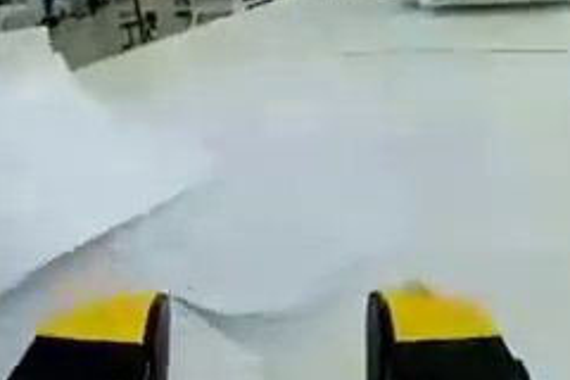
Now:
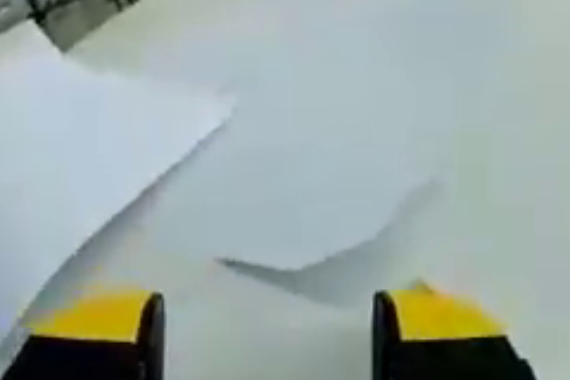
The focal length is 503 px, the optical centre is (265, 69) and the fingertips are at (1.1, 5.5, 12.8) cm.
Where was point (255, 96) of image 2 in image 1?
[238, 168]
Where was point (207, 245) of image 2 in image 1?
[173, 279]
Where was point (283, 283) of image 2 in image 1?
[220, 327]
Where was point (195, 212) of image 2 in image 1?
[166, 253]
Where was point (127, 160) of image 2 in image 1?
[111, 191]
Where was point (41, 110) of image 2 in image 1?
[46, 132]
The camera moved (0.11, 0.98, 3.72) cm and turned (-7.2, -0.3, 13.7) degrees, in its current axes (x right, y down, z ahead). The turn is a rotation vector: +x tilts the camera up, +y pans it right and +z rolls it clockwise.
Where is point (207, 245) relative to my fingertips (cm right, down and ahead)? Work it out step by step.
Match in image 1: (173, 279)
Lens distortion: too large to triangulate
Depth: about 18.6 cm
Right of the camera: about -2.2 cm
Down from the camera: about 6.9 cm
Offset = (right, down, depth) - fingertips = (-2.2, 6.9, 18.6) - (1.1, 5.5, 12.8) = (-3.3, 1.4, 5.8) cm
Would the fingertips close on that exact spot? no
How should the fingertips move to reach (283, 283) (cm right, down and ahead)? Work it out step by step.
Match in image 1: (220, 327)
Lens distortion: too large to triangulate
Depth: about 15.1 cm
Right of the camera: about 0.6 cm
Down from the camera: about 6.9 cm
Offset = (right, down, depth) - fingertips = (0.6, 6.9, 15.1) - (1.1, 5.5, 12.8) = (-0.5, 1.4, 2.3) cm
Would the fingertips close on that exact spot? no
